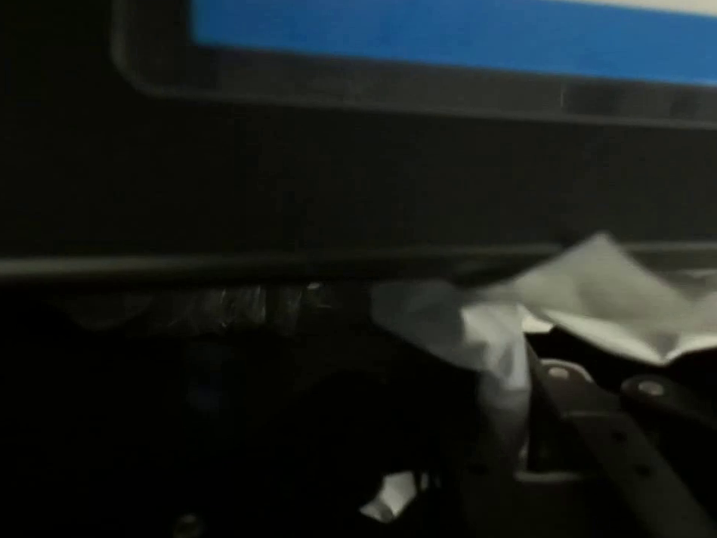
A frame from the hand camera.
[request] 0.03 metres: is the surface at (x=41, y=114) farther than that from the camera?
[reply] Yes.
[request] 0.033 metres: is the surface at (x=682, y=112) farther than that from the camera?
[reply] Yes.
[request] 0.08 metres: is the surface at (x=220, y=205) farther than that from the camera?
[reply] No.
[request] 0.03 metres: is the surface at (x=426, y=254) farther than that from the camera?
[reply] Yes.
